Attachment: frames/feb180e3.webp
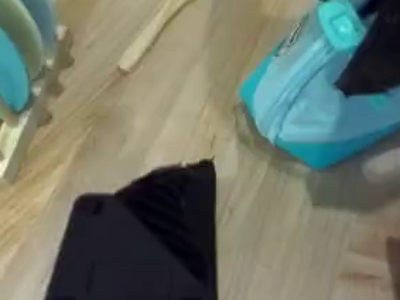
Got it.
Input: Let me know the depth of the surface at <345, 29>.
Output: 242 millimetres
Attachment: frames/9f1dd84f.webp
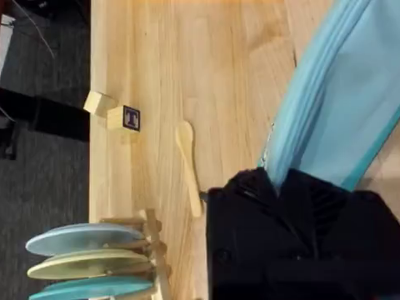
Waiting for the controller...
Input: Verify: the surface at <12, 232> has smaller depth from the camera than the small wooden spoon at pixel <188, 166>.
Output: no
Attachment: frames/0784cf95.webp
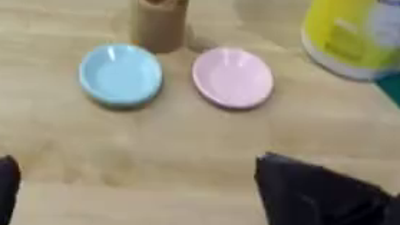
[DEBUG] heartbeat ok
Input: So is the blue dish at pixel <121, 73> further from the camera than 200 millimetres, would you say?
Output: yes
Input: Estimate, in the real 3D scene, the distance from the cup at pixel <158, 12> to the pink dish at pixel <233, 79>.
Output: 99 millimetres
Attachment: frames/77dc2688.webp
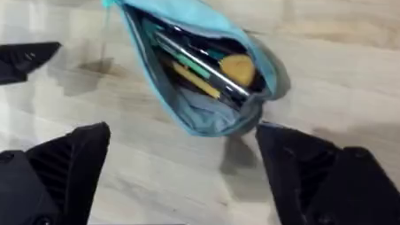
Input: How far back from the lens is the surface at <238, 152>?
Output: 395 millimetres
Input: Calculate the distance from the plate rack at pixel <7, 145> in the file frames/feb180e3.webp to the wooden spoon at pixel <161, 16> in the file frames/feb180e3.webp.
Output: 149 millimetres
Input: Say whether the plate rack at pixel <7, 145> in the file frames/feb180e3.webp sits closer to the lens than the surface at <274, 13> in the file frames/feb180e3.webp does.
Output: yes
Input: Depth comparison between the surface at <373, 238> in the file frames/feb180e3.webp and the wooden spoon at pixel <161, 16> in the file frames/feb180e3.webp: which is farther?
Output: the wooden spoon at pixel <161, 16> in the file frames/feb180e3.webp
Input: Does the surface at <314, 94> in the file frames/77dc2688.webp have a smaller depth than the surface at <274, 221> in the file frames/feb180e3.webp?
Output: no
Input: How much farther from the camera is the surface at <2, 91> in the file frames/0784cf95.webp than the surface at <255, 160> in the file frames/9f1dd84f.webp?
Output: 179 millimetres
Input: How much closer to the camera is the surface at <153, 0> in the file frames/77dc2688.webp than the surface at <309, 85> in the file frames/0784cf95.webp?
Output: 193 millimetres
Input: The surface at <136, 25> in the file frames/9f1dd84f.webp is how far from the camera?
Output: 440 millimetres
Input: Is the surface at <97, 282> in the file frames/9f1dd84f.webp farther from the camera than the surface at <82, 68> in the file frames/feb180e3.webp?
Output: no
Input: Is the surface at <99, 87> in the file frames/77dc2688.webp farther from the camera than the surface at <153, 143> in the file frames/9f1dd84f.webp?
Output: yes
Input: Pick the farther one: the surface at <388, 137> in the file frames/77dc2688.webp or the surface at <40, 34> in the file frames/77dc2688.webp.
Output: the surface at <40, 34> in the file frames/77dc2688.webp
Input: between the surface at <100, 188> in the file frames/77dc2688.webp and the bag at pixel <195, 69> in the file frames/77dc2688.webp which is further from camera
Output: the surface at <100, 188> in the file frames/77dc2688.webp
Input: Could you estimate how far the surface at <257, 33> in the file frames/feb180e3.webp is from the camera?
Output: 380 millimetres
